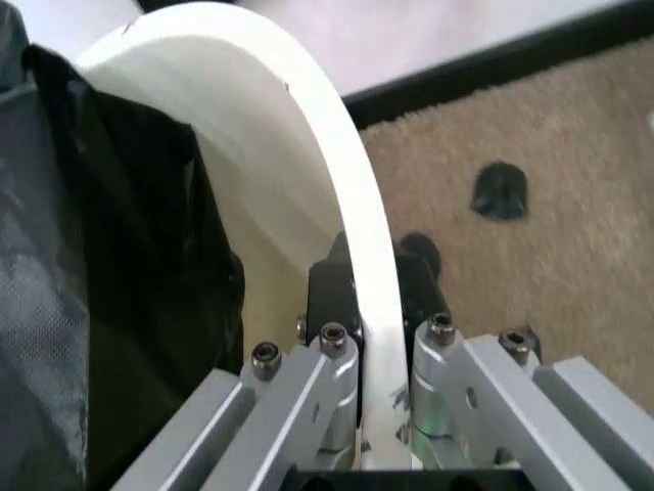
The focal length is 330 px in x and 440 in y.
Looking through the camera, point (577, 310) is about 0.34 metres away.
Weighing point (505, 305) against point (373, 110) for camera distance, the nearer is point (505, 305).
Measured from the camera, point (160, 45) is 0.15 metres away.
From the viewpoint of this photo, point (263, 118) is 0.15 metres away.
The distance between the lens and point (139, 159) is 0.17 metres.
